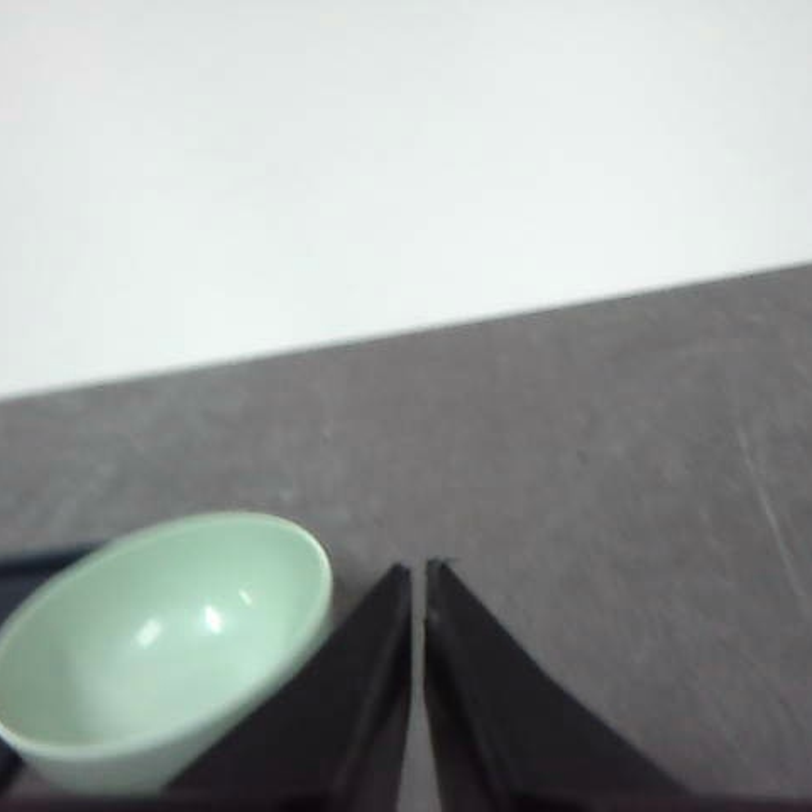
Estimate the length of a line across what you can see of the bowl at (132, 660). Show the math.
Actual span ≈ 13.7 cm
Edge pixels: (21, 754), (292, 524)
Apparent span = sqrt((292 - 21)^2 + (754 - 524)^2) = 355 px
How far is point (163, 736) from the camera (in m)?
0.25
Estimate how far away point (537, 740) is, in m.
0.07
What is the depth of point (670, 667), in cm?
30.7
